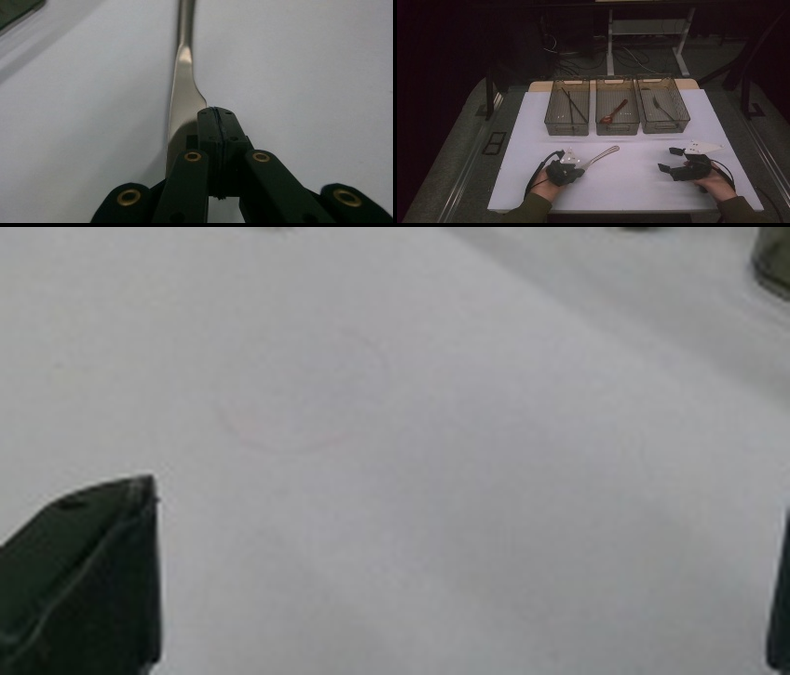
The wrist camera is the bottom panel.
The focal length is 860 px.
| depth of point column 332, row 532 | 16.2cm |
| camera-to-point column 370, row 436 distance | 17.7cm |
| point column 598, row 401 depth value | 17.8cm |
